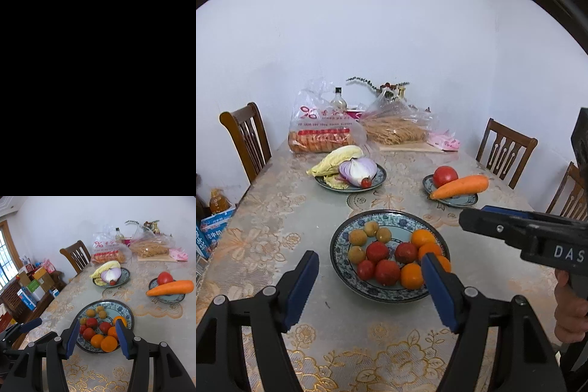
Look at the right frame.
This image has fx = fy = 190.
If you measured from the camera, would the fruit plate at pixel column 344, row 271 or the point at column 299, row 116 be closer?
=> the fruit plate at pixel column 344, row 271
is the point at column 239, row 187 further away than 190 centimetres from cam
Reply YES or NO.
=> NO
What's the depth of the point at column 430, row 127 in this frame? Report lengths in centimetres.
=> 77.5 centimetres
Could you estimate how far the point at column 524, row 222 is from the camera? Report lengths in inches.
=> 3.7 inches
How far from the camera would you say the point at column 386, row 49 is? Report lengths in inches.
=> 36.5 inches
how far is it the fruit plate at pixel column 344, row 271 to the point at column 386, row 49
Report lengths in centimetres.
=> 126.8 centimetres
